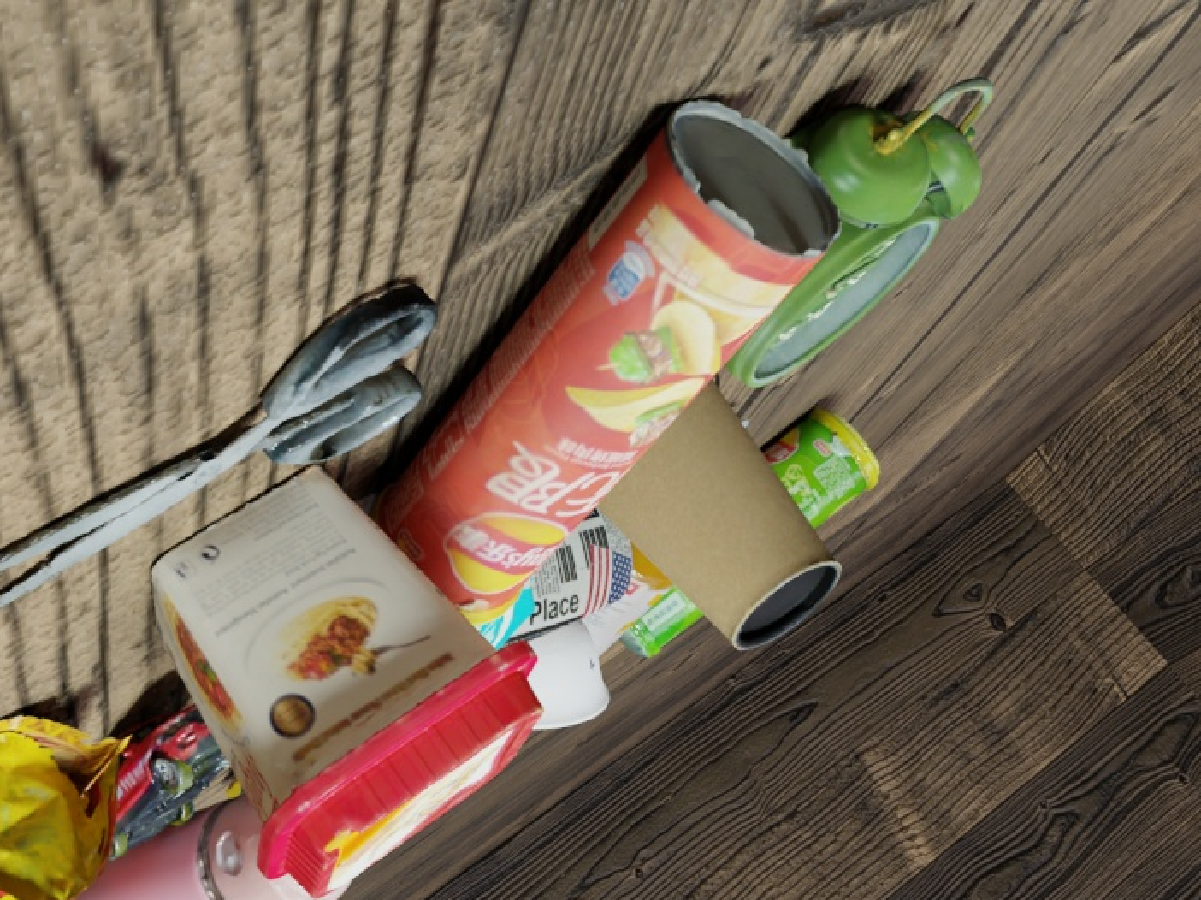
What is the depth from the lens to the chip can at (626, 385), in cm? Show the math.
Edges: (778, 134), (438, 587)
Actual size across the view ≈ 21.0 cm
Size in the image = √((778 - 438)² + (587 - 134)²) = 566 px
Focal length ≈ 1570 px
Distance = focal length × actual size / size in the image = 1570 × 21.0 / 566 = 58.3 cm
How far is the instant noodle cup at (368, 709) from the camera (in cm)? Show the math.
Edges: (202, 528), (426, 826)
Actual size across the view ≈ 13.9 cm
Size in the image = √((426 - 202)² + (826 - 528)²) = 373 px
Distance = focal length × actual size / size in the image = 1570 × 13.9 / 373 = 58.5 cm
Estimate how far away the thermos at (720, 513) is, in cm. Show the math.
Edges: (657, 438), (802, 623)
Actual size across the view ≈ 11.3 cm
Size in the image = √((802 - 657)² + (623 - 438)²) = 235 px
Distance = focal length × actual size / size in the image = 1570 × 11.3 / 235 = 75.5 cm
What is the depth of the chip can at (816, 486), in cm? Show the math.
Edges: (620, 640), (870, 448)
Actual size across the view ≈ 23.0 cm
Size in the image = √((870 - 620)² + (640 - 448)²) = 315 px
Distance = focal length × actual size / size in the image = 1570 × 23.0 / 315 = 114.6 cm
